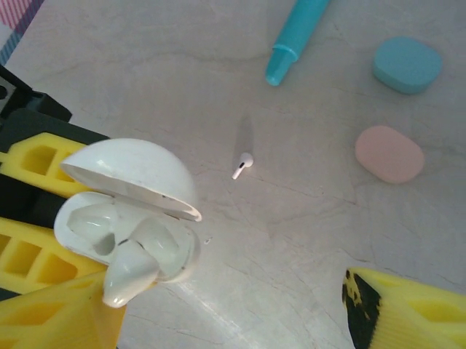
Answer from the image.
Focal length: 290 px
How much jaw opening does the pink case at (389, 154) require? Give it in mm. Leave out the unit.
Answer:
59
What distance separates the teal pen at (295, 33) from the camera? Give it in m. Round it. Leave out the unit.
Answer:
0.31
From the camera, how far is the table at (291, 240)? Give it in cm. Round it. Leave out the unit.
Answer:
29
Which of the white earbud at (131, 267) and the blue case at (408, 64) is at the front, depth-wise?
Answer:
white earbud
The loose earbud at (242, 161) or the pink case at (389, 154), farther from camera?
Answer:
loose earbud
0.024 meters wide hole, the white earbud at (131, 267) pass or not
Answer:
Yep.
